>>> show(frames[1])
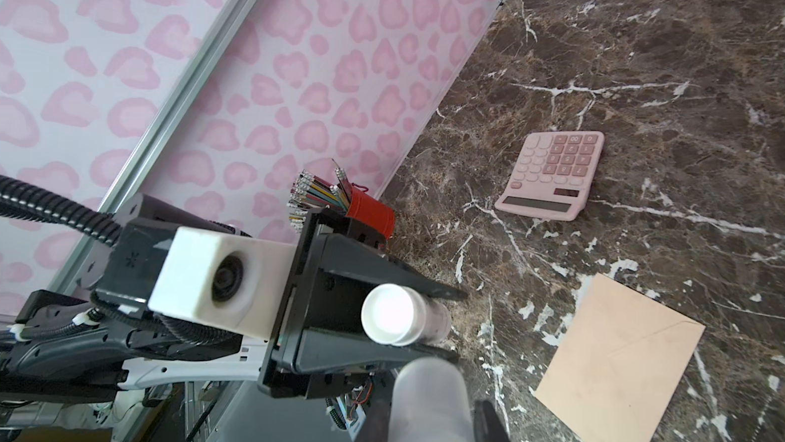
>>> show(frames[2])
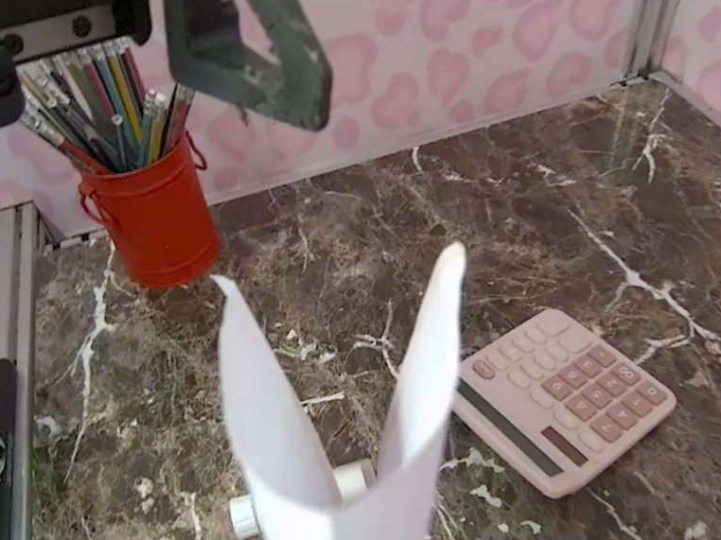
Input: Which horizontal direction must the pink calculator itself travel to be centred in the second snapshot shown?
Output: left
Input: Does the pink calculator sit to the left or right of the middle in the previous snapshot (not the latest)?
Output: right
